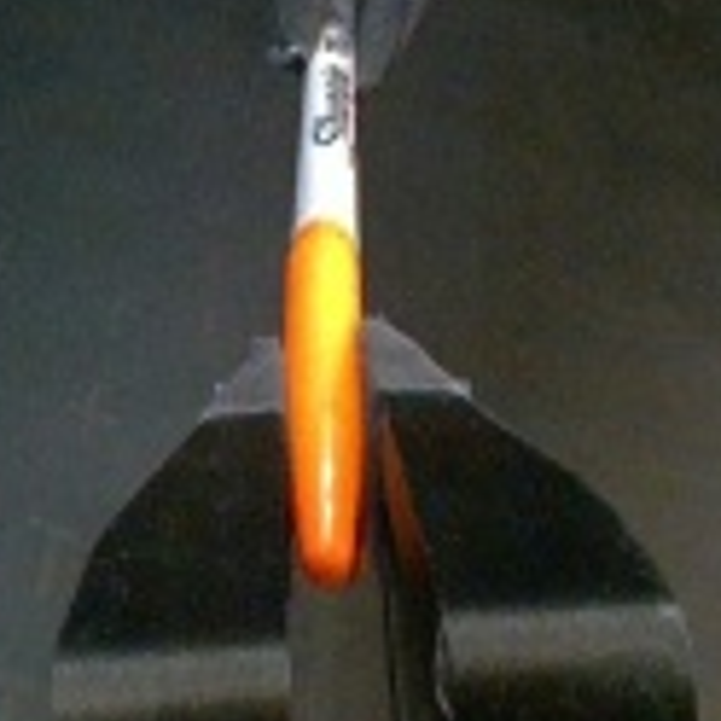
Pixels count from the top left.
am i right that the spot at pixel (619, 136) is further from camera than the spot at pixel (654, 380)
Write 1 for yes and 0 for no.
1
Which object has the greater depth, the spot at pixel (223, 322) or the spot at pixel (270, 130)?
The spot at pixel (270, 130).
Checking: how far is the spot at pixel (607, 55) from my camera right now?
Approx. 21 in.
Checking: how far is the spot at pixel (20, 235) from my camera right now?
Approx. 14 in.
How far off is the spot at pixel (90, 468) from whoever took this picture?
Approx. 13 in.
